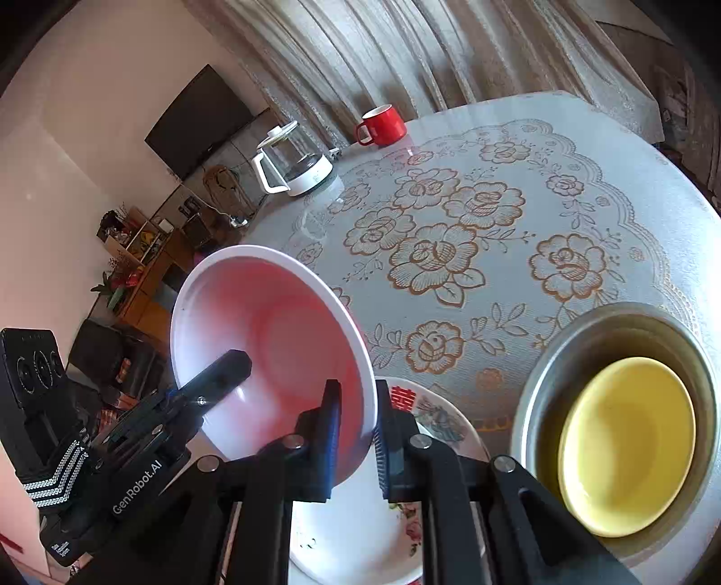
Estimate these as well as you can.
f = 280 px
Tell me if the spot at (x=309, y=330) is nearer to the camera than 4in. -> No
How far from the spot at (x=309, y=330) is the spot at (x=237, y=359) in inches? Number only. -> 1.7
Depth estimate for the red bowl seen at (x=271, y=342), please. (Unit: inches) Number only. -> 6.0
Depth to the flowered plate seen at (x=361, y=536), please. (Unit: inches) Number only. -> 6.4
